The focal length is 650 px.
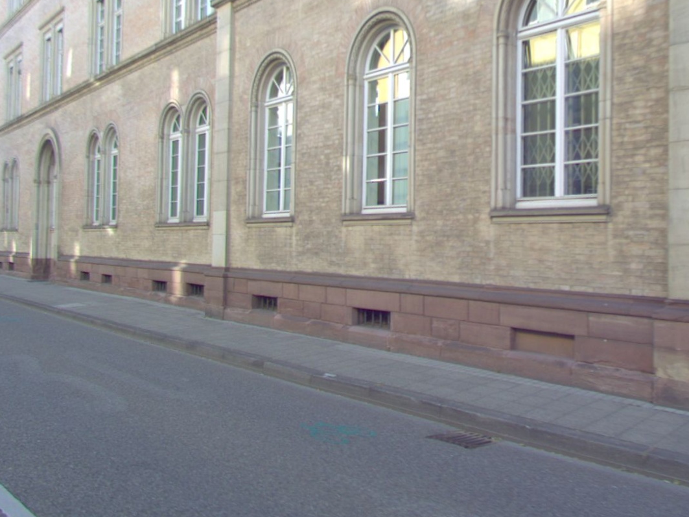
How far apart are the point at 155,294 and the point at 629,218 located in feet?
39.9

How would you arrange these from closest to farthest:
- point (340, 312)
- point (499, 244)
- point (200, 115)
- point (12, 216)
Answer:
point (499, 244) < point (340, 312) < point (200, 115) < point (12, 216)

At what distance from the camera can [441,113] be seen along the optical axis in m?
8.00

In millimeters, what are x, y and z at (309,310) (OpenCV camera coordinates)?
(-505, 771, 10201)

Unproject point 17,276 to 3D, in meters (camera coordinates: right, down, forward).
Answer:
(-12.00, 0.57, 25.99)

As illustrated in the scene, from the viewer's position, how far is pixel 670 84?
564 cm

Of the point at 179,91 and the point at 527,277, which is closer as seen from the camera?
the point at 527,277

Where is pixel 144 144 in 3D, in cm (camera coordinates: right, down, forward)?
(-487, -275, 1662)

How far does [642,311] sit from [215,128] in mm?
9212

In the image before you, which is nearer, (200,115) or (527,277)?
(527,277)

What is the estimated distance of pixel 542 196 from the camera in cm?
739

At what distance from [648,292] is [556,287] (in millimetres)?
1067

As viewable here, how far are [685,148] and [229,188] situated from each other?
8.62 metres

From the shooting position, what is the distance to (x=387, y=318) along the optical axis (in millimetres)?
9185

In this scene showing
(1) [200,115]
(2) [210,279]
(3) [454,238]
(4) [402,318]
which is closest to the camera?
(3) [454,238]

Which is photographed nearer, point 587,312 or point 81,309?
point 587,312

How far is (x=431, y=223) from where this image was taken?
816 cm

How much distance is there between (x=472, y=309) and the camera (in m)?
7.43

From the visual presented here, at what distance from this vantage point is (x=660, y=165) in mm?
5694

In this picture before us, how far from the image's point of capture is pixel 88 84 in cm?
1962

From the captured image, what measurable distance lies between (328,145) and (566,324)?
15.9 feet

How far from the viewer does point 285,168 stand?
37.2ft

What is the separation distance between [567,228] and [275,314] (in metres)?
5.79
